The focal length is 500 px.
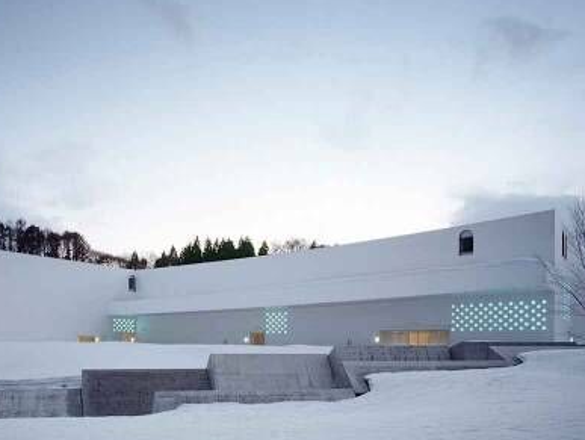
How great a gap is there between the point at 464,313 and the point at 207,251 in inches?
1670

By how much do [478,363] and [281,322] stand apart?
17.1 metres

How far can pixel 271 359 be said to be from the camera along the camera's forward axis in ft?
46.8

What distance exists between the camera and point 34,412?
12.9 m

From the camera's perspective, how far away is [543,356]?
15569 mm

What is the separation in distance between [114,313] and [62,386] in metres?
21.5

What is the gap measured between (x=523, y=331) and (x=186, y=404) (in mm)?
17094

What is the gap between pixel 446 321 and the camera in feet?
81.9

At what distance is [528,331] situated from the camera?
2231 centimetres

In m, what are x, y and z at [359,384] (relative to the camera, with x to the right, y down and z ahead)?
(1.63, 4.12, 12.38)

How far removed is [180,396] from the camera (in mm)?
10590

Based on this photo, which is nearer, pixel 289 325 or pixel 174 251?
pixel 289 325

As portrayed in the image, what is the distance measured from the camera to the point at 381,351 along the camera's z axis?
17.6 metres

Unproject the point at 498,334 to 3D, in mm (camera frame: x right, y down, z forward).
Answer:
(9174, 5269, 23322)

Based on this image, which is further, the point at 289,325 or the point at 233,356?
the point at 289,325

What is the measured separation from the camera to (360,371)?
42.9ft

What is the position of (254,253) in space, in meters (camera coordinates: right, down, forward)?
(-4.84, 4.33, 62.44)

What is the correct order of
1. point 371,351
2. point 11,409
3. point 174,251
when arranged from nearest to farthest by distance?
point 11,409 < point 371,351 < point 174,251

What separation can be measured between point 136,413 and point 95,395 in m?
1.25

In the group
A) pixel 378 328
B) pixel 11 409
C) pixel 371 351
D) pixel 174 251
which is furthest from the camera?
pixel 174 251

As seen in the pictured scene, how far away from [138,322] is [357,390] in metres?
27.1

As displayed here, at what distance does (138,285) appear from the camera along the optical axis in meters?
37.6
